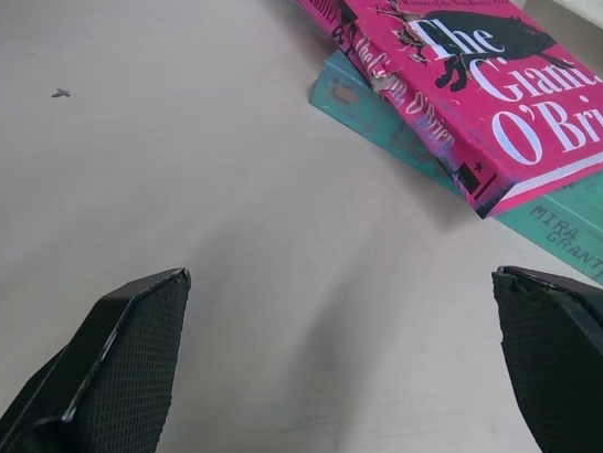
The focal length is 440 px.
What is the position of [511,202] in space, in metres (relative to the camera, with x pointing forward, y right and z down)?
(0.207, 0.100, -0.011)

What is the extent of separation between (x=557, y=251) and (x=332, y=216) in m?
0.139

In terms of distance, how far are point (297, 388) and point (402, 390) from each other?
43mm

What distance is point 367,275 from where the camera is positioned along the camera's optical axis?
205 millimetres

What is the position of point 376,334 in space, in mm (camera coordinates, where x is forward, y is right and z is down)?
(185, 32, 46)

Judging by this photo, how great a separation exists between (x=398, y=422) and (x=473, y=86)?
0.575 feet

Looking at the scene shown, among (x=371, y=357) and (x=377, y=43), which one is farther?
(x=377, y=43)

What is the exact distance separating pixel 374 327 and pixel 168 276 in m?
0.116

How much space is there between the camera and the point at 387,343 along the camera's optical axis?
183mm

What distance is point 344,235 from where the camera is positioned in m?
0.217

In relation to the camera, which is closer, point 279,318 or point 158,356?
point 158,356

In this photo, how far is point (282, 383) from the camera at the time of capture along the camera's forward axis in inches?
6.28

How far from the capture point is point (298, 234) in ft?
0.684

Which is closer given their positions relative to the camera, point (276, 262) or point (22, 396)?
point (22, 396)

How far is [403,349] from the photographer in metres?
0.184

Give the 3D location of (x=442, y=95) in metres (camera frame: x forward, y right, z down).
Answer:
(0.222, 0.071, -0.066)

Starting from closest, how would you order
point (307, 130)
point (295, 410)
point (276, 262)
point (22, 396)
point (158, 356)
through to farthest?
point (22, 396)
point (158, 356)
point (295, 410)
point (276, 262)
point (307, 130)

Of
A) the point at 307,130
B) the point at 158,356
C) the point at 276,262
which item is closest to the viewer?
the point at 158,356

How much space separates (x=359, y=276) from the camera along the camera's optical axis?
203 millimetres

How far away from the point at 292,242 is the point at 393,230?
60 millimetres

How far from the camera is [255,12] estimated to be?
0.320 m

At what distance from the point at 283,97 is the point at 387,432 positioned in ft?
0.652

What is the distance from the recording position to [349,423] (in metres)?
0.158
